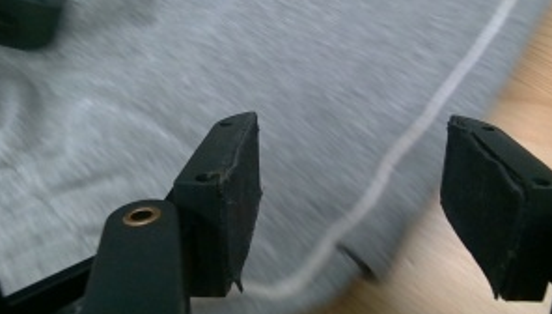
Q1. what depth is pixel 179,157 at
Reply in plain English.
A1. I'd say 168 millimeters.

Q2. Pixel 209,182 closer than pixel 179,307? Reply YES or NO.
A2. NO

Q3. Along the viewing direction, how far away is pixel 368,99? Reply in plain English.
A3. Somewhere near 165 millimeters.

